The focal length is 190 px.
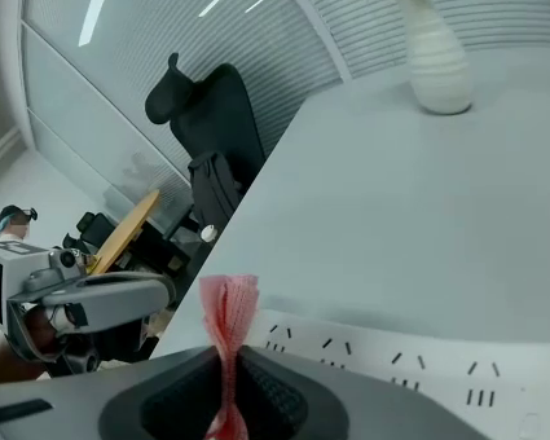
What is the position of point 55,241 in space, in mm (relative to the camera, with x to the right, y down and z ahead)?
(-3193, 180, 1751)

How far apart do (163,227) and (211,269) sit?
2.165m

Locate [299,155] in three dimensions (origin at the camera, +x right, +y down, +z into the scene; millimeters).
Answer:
(50, -127, 394)

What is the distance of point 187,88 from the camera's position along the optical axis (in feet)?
1.910

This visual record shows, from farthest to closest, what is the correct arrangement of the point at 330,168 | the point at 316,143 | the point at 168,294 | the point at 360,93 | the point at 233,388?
the point at 360,93
the point at 316,143
the point at 330,168
the point at 168,294
the point at 233,388

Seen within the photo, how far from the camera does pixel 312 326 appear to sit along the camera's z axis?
0.129 meters

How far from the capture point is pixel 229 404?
7.8 cm

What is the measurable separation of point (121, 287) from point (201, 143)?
86.0 cm

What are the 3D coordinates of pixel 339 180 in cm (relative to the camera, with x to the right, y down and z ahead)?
(9.1, -5.6, 27.8)

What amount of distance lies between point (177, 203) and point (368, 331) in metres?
1.730

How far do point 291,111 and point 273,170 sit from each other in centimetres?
50.1

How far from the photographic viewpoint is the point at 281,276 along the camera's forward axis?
8.32 inches

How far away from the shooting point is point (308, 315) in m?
0.163

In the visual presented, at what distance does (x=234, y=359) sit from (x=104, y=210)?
3.504 meters

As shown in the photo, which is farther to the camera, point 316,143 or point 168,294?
point 316,143

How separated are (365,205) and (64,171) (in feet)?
11.492

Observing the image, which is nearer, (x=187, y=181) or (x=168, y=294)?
(x=168, y=294)

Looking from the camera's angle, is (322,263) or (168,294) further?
(322,263)

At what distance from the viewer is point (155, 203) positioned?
1.131m

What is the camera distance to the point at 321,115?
0.493 m

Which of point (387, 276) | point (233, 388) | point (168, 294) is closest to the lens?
point (233, 388)

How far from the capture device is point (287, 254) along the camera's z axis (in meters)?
0.230

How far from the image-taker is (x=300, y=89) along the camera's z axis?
698 millimetres
